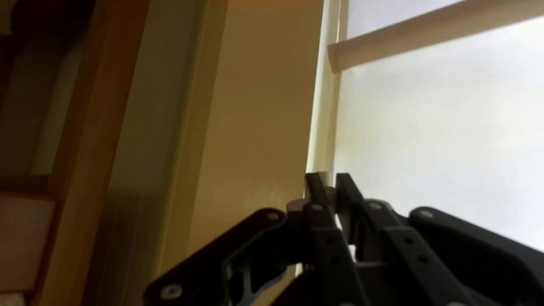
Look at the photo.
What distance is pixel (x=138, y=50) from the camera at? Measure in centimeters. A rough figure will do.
41 cm
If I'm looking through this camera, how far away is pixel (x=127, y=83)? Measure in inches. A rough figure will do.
16 in
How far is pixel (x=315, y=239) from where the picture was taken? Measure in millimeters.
99 mm
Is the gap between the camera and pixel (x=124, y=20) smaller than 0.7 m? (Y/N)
Y
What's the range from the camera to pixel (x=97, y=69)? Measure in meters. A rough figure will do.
0.38 m
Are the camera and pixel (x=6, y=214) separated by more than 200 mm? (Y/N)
Y
